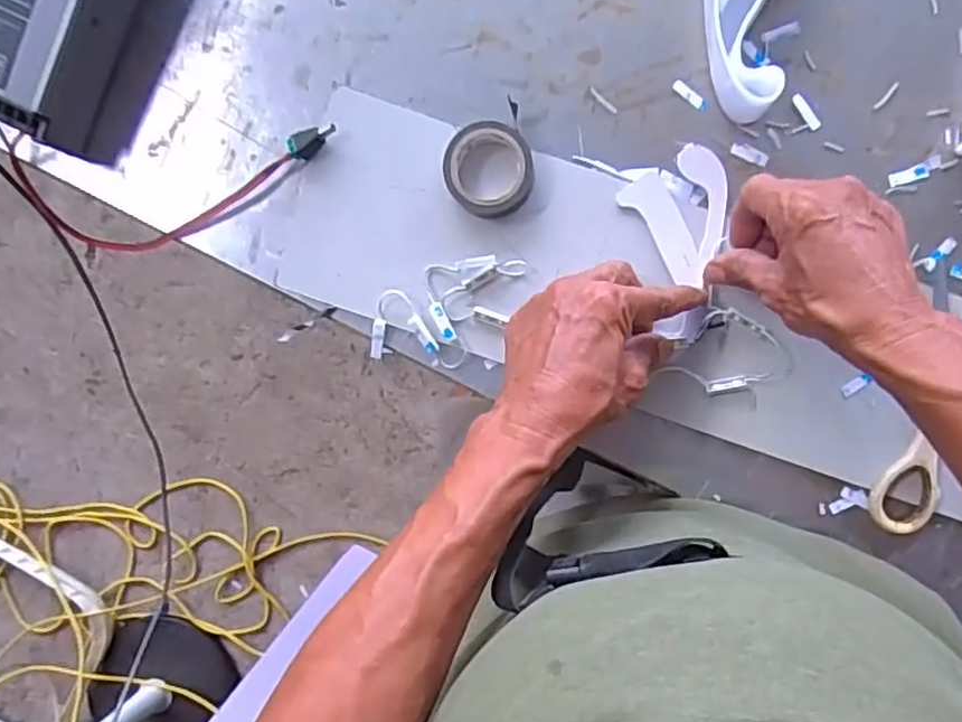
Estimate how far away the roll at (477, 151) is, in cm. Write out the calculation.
Opposite edges: (487, 120), (487, 219)
Physical size: about 6.4 cm
Apparent size = 219 - 120 = 99 px
Focal length: about 700 px
Depth = focal length * physical size / apparent size = 700 * 6.4 / 99 = 45.3 cm
